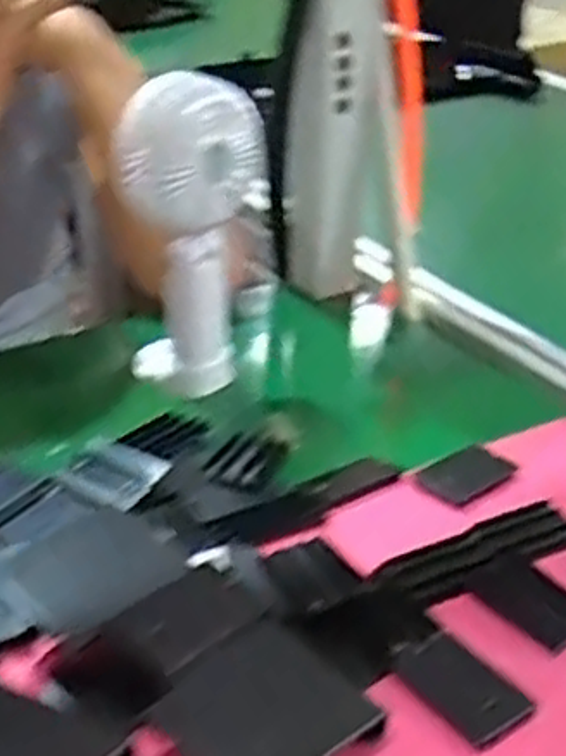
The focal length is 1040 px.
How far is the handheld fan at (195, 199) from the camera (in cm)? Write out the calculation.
Edge pixels: (191, 70), (191, 398)
True size ≈ 19.7 cm
Size in pixels = 398 − 70 = 328 px
Depth = focal length × true size ÷ size in pixels = 1040 × 19.7 ÷ 328 = 62.5 cm
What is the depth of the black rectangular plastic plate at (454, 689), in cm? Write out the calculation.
Edge pixels: (406, 643), (507, 733)
True size ≈ 5.8 cm
Size in pixels = √((507 − 406)² + (733 − 643)²) = 135 px
Depth = focal length × true size ÷ size in pixels = 1040 × 5.8 ÷ 135 = 44.7 cm
